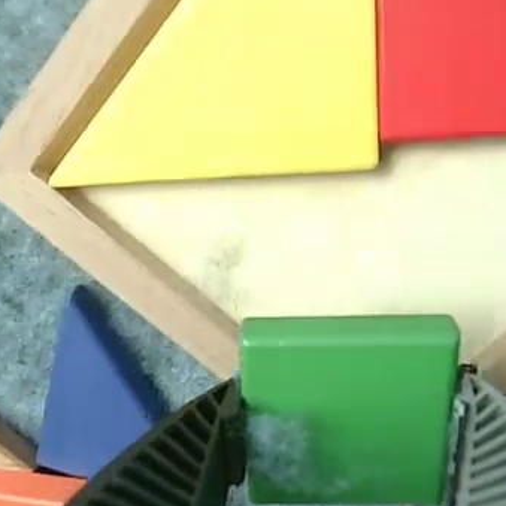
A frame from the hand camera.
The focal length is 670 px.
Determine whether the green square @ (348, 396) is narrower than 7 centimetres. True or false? True.
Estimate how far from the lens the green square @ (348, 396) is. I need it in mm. 119 millimetres.
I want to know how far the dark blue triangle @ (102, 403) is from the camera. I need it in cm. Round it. 16 centimetres.
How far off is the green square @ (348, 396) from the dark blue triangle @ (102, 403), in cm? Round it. 7 centimetres.
